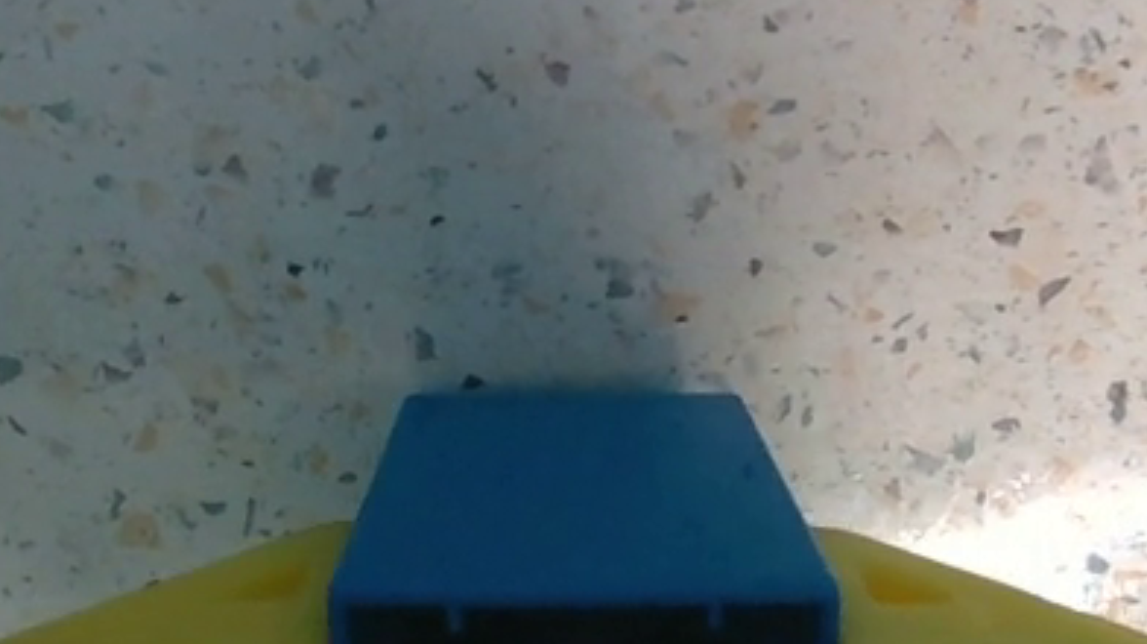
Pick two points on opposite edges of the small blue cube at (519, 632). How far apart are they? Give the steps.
True span: about 3.2 cm
Endpoints: (332, 632), (838, 632)
Span in the image = 838 - 332 = 506 px
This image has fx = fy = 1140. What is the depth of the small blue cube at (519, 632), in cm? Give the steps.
Distance from the camera = focal length * true span / span in the image = 1140 * 3.2 / 506 = 7.2 cm
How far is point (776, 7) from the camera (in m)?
0.109
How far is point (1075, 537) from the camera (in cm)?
11.8
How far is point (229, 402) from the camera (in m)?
0.109
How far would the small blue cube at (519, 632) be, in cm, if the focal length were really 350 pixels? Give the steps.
Distance from the camera = focal length * true span / span in the image = 350 * 3.2 / 506 = 2.2 cm
